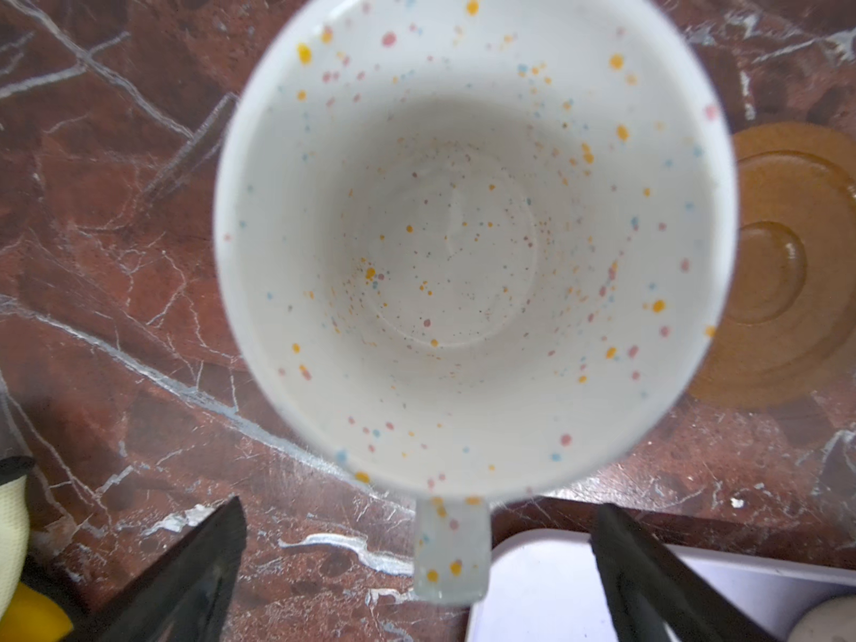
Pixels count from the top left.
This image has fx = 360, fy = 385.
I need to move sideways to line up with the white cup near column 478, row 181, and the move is 24 millimeters right.
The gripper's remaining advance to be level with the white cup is 87 millimeters.
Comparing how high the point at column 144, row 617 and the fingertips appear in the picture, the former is lower.
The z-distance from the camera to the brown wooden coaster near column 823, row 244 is 148 millimeters.
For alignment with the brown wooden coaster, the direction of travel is right.
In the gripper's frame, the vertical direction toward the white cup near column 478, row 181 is up.
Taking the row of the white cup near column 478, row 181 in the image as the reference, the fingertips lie below it.
